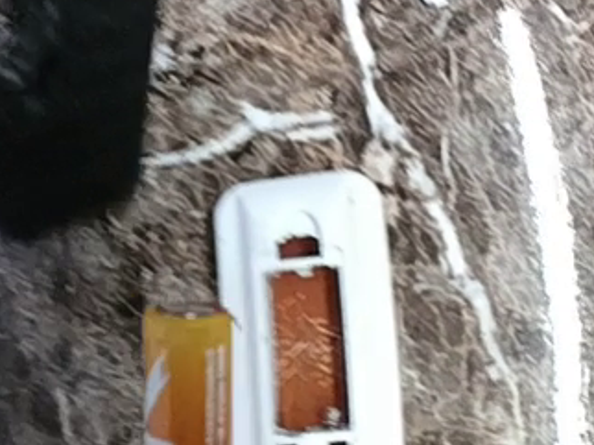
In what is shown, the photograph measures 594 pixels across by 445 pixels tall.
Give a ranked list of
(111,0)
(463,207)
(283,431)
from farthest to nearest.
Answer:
(463,207)
(283,431)
(111,0)

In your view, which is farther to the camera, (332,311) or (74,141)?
(332,311)

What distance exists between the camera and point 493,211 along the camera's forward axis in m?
0.19

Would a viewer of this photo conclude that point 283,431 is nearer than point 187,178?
Yes

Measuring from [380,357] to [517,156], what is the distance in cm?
7.6

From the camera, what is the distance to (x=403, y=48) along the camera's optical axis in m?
0.20

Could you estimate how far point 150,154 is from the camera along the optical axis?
0.678 ft

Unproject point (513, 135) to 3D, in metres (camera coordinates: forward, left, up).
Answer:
(0.194, -0.070, 0.026)

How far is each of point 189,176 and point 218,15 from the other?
0.192 feet

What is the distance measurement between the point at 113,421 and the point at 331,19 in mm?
152

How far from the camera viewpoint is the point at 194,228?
0.659 feet

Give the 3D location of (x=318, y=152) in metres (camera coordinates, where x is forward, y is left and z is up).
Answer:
(0.200, -0.007, 0.022)

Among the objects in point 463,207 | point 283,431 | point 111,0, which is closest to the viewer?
point 111,0

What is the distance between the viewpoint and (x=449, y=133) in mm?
196

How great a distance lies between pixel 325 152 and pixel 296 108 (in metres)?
0.02

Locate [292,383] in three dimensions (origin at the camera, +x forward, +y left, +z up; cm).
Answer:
(17.3, 0.0, -4.4)

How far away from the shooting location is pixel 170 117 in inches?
8.18

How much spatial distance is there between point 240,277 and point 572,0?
146 millimetres

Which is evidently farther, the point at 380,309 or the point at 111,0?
the point at 380,309

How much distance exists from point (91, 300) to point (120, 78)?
0.517 feet

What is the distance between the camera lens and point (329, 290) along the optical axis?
0.18m

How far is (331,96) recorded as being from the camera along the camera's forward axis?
7.97 inches

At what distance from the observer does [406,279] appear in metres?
0.19
